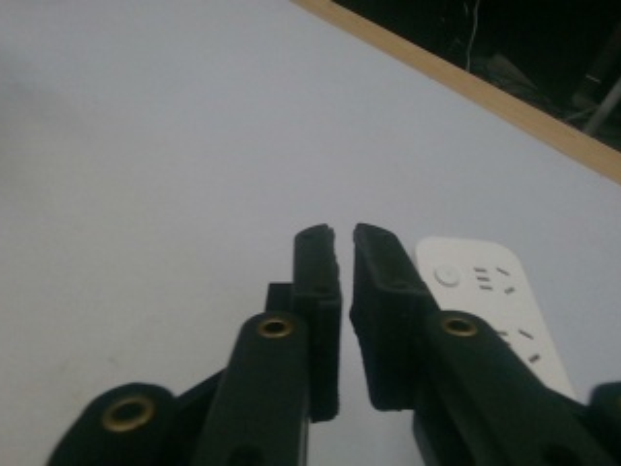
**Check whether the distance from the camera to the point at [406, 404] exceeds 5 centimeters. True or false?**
true

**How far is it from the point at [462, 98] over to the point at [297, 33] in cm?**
20.6 centimeters

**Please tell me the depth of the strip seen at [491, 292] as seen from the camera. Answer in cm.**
23.8 centimeters

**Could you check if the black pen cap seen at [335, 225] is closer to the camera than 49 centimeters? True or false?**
not in this picture

